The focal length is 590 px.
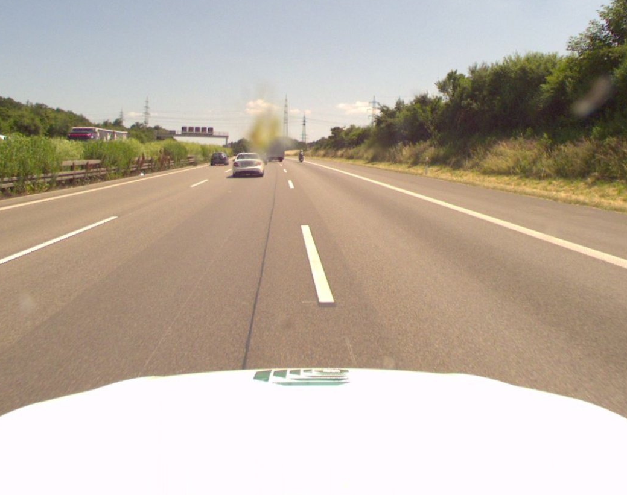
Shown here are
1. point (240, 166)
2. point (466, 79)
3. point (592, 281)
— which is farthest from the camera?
point (466, 79)

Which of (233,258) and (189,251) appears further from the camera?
(189,251)

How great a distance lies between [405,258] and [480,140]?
30.8 m

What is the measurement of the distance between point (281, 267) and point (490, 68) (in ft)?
124

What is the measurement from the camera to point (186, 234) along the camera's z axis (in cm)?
1083

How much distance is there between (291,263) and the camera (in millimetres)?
8008

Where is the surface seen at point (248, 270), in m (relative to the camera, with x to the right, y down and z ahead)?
(-0.85, 0.26, 7.65)

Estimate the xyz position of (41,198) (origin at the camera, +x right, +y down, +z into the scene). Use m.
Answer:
(-9.35, -1.69, 19.73)

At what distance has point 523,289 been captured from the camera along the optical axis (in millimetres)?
6662

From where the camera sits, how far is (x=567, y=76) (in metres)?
30.1

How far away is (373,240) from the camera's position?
9943 millimetres

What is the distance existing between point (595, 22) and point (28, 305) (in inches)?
1148

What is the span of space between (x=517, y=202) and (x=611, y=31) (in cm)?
1616

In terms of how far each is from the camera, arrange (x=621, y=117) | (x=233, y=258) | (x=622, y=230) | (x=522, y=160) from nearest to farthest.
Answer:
(x=233, y=258) → (x=622, y=230) → (x=621, y=117) → (x=522, y=160)

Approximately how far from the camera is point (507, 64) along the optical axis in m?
37.4

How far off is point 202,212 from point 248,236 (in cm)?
467

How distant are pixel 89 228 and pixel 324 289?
22.9 feet

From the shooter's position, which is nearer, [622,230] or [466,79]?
[622,230]

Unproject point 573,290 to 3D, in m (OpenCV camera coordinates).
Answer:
(2.77, 0.42, 6.53)

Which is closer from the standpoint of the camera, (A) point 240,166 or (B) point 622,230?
(B) point 622,230

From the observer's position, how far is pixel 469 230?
11.2 meters

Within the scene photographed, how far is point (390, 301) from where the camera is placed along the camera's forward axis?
6.06 meters

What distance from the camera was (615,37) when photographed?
1081 inches
